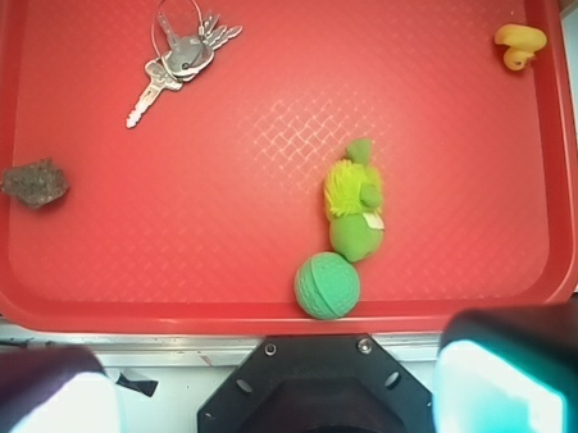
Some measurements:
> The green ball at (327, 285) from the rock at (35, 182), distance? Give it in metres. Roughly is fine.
0.20
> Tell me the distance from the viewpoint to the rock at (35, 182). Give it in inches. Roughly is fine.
10
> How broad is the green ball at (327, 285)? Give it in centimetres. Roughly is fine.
4
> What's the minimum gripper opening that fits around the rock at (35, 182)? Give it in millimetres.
42
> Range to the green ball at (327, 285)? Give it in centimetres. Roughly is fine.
24
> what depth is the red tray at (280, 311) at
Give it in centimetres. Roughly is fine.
26
